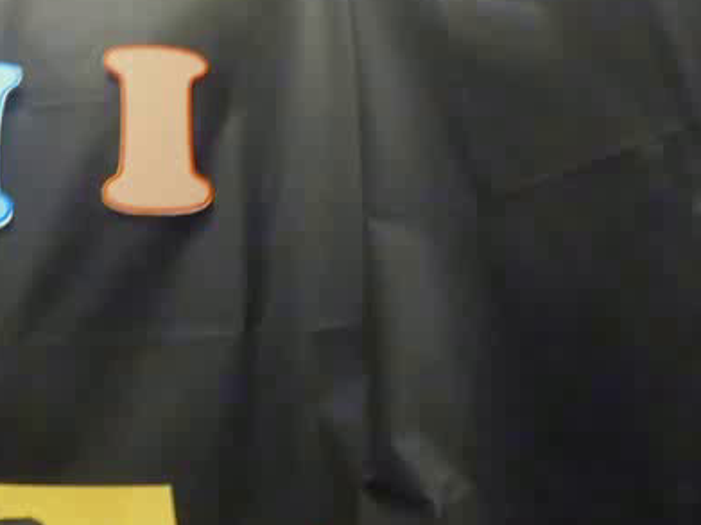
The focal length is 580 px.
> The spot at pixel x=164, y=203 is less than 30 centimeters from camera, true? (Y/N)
N
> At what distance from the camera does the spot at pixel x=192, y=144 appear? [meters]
About 0.627 meters
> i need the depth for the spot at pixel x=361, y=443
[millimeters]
About 636 millimeters
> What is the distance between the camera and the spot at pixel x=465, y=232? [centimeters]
About 65.5 centimeters
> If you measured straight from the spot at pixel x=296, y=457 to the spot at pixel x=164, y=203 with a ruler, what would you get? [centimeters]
About 35.9 centimeters
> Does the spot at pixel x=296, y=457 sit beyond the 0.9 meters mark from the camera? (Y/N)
N
